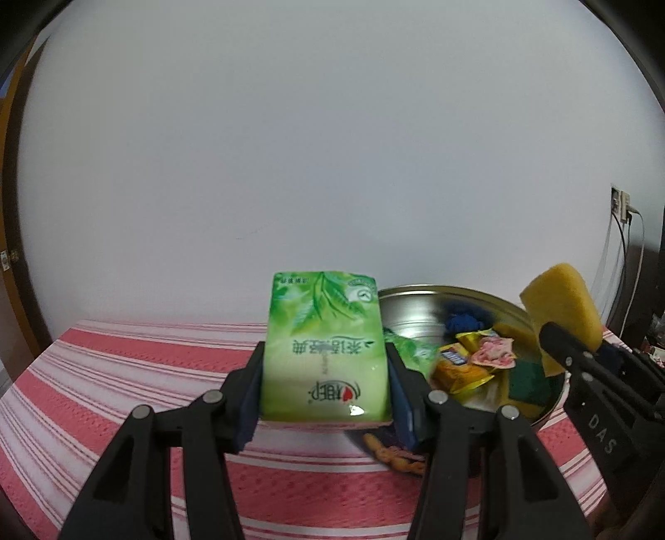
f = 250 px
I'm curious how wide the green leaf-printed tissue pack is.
1.9 in
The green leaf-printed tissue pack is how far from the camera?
4.0 in
